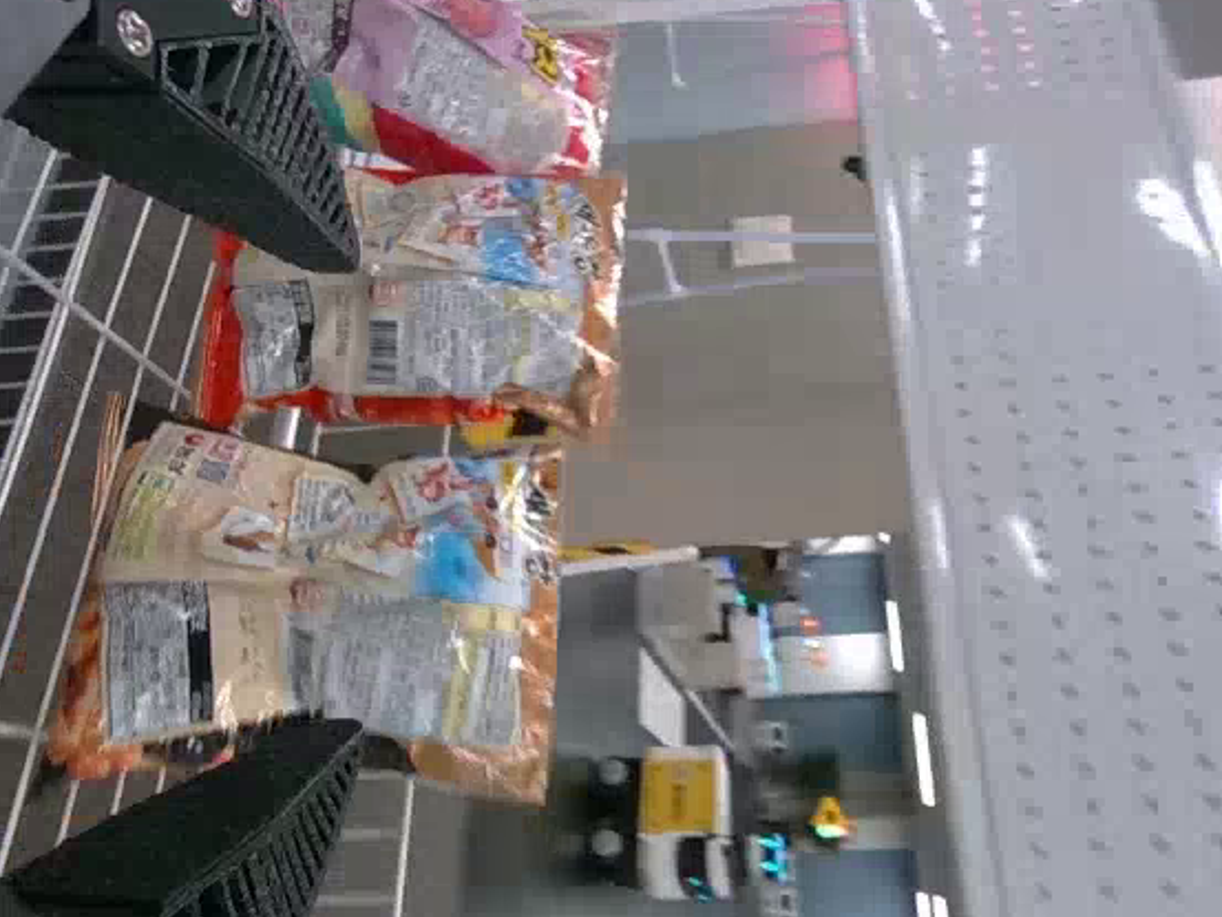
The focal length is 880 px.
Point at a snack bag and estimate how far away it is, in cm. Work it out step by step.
Position in the image: (473, 319)
Edges: (214, 296), (614, 310)
Span in pixels = sqrt((614 - 214)^2 + (310 - 296)^2) = 400 px
Actual span: about 19.9 cm
Distance from the camera = focal length * actual span / span in pixels = 880 * 19.9 / 400 = 43.8 cm
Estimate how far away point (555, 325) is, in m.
0.450
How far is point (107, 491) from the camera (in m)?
0.357
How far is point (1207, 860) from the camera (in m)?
0.352
